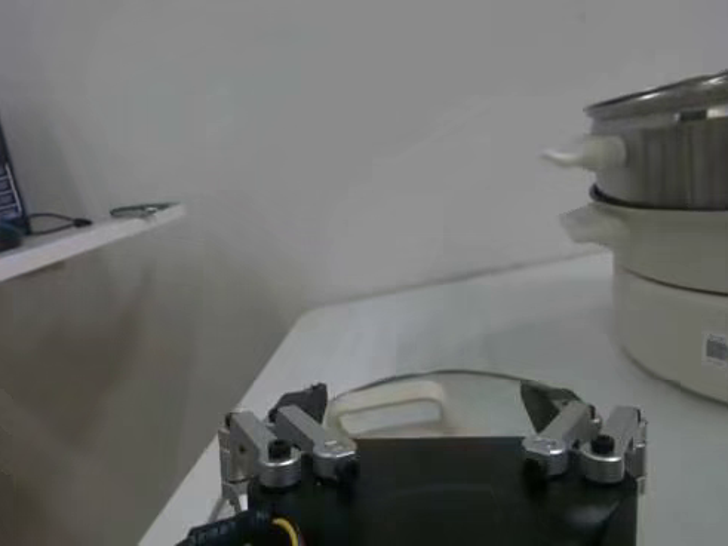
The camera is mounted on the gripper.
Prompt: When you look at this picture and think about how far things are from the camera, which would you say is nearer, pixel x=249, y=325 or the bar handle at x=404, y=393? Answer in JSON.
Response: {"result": "bar handle at x=404, y=393"}

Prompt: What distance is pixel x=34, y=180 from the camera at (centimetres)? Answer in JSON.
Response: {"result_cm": 83.3}

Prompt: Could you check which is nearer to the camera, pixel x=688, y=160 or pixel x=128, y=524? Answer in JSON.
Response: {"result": "pixel x=688, y=160"}

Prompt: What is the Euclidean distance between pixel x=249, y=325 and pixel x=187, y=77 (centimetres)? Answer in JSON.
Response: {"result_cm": 39.6}

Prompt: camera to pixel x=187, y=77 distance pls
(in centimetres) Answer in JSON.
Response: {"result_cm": 74.3}

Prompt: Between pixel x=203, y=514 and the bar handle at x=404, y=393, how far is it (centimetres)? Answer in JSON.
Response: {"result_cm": 18.3}

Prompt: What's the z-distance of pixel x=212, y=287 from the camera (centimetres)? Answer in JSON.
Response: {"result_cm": 83.2}

